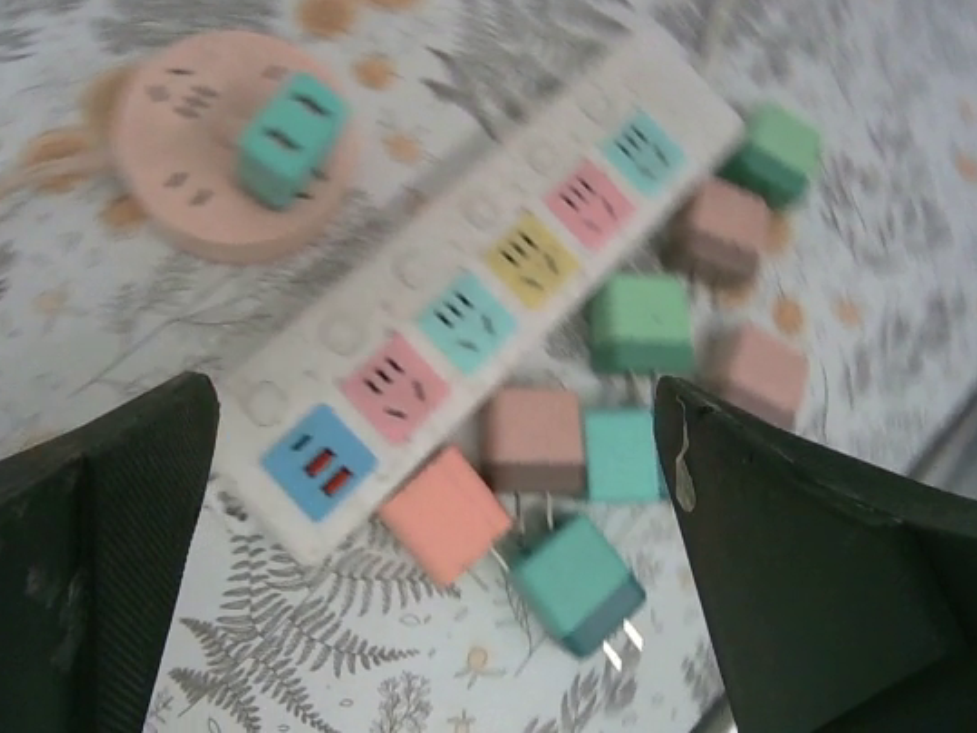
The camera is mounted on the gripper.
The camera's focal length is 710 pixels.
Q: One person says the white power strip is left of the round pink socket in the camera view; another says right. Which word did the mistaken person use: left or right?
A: left
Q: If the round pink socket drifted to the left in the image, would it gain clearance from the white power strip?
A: yes
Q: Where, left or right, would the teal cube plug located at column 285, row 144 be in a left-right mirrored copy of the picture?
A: right
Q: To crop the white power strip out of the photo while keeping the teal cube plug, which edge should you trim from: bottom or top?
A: bottom
